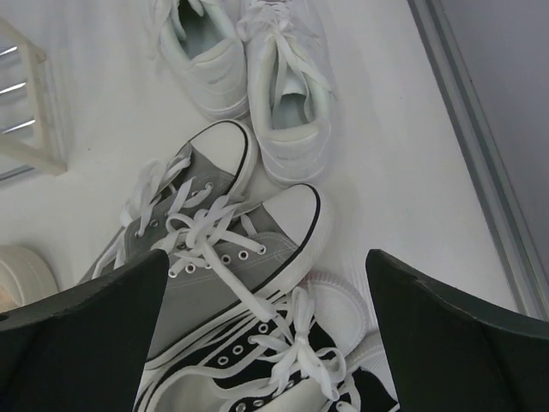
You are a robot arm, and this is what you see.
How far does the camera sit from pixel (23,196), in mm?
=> around 419 mm
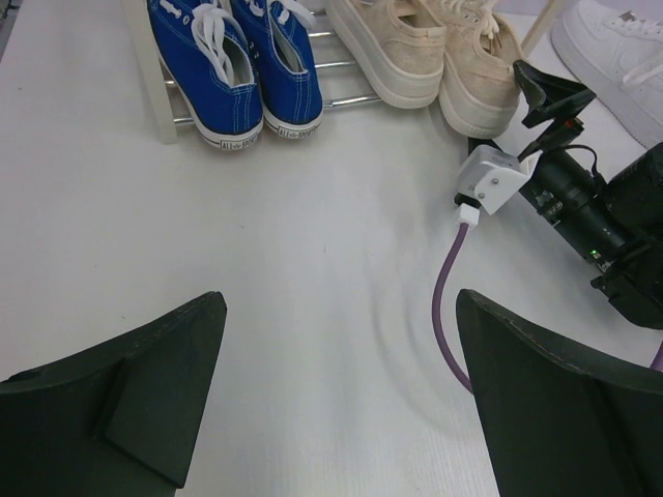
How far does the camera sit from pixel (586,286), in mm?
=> around 444 mm
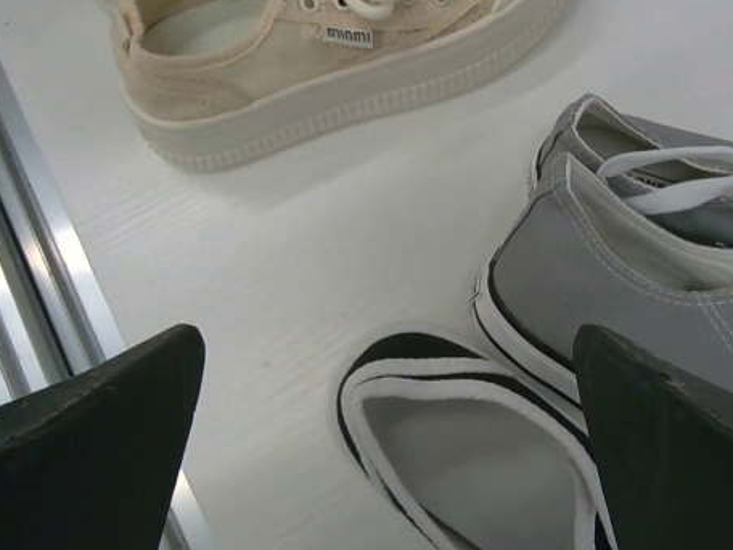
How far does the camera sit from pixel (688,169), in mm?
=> around 238 mm
